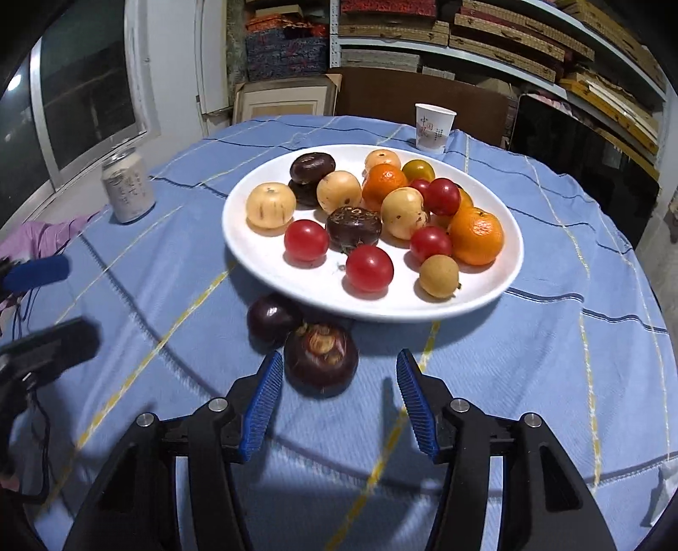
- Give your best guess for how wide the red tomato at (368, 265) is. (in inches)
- I'd put it at 1.2 inches.
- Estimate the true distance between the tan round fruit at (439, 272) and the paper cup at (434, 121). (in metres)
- About 0.342 metres, straight-line.
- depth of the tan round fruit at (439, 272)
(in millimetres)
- Maybe 154 millimetres.
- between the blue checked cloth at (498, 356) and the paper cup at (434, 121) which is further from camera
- The paper cup is more distant.
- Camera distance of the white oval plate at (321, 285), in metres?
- That's 0.172 metres.
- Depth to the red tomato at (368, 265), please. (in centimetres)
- I'd estimate 15.4 centimetres.
